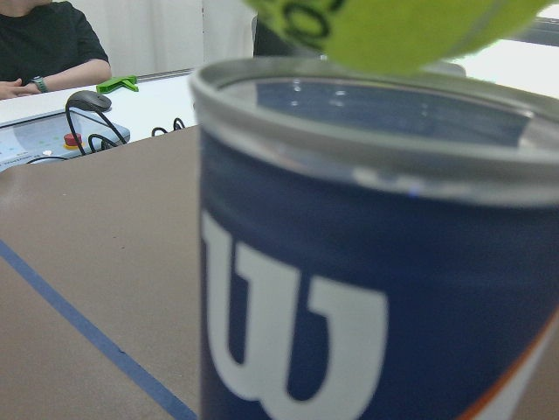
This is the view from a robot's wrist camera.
- Can you tell me which is farther away, the spot at (550, 399) or the spot at (127, 122)?
- the spot at (127, 122)
- What's the camera's distance to the spot at (93, 178) (cm)?
- 48.7 cm
- From where the camera is, is the spot at (316, 387) the more distant one compared to the spot at (548, 404)? True or false?
- false
- Now determine: the spot at (200, 313) or the spot at (158, 206), which is farther from the camera?
- the spot at (158, 206)
